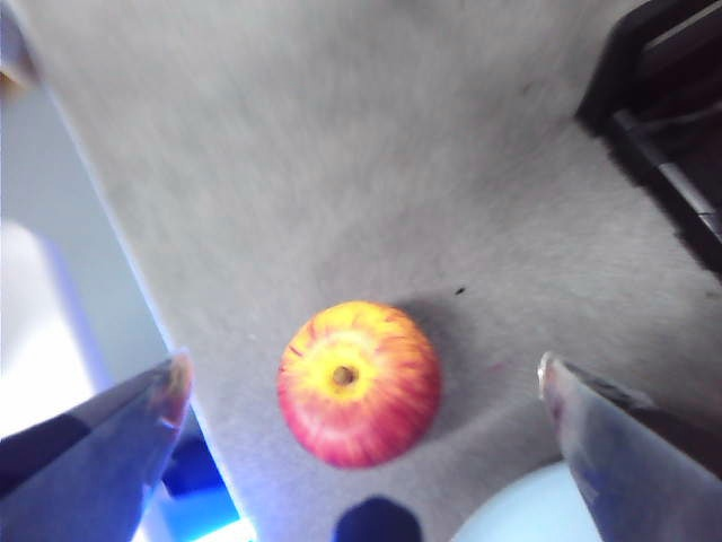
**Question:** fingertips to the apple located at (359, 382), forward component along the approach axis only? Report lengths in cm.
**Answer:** 5.5 centimeters more.

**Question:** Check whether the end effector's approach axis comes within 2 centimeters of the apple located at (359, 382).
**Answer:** no

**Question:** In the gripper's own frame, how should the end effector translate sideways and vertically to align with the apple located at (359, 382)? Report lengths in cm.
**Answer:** Move the gripper 0.4 centimeters left and 4.1 centimeters down.

